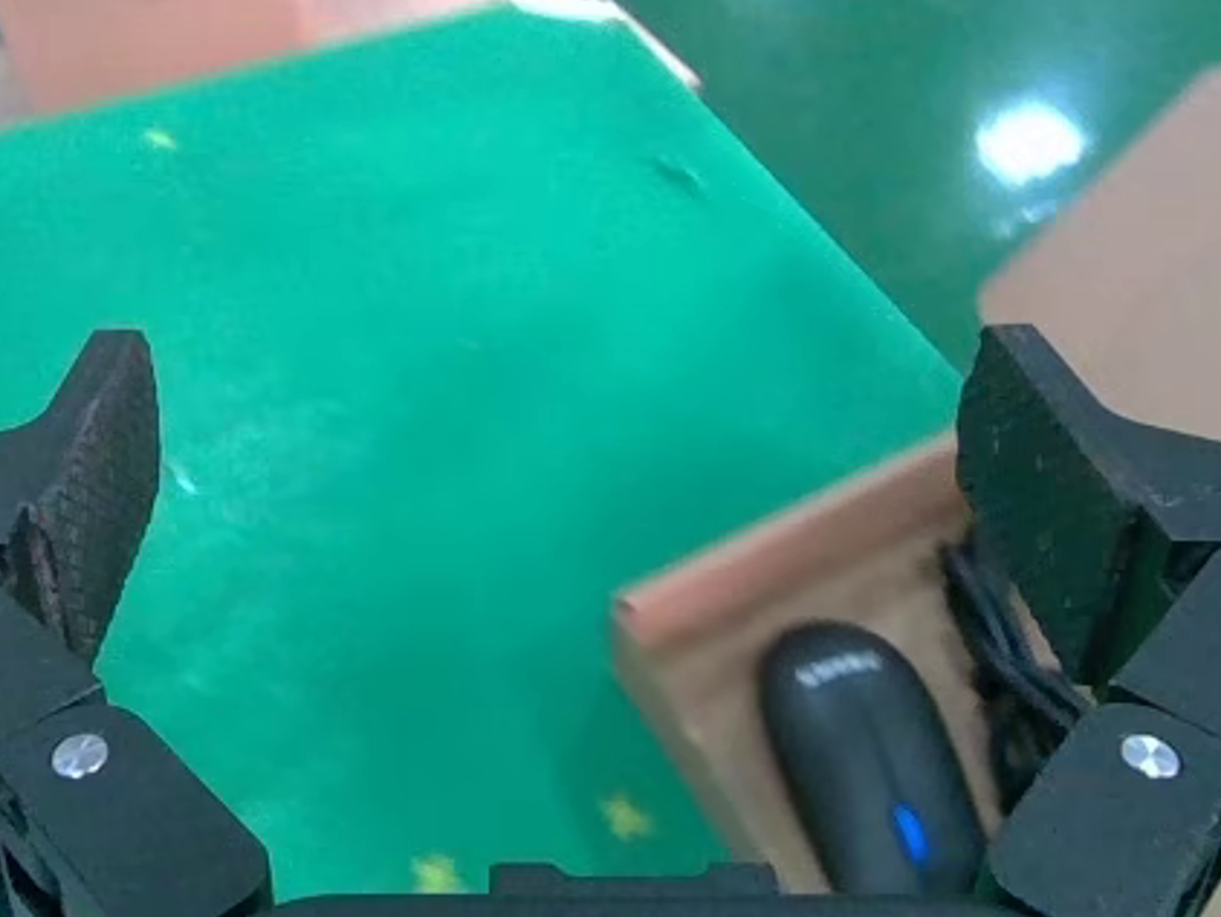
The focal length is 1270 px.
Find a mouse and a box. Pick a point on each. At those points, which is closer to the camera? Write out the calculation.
Mouse: at (872, 756), depth: about 43.4 cm
Box: at (713, 614), depth: about 48.1 cm
Compare the depths: 43.4 < 48.1
Closer to the camera: mouse
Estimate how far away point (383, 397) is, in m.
0.60
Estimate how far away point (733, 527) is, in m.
0.54
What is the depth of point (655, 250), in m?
0.67
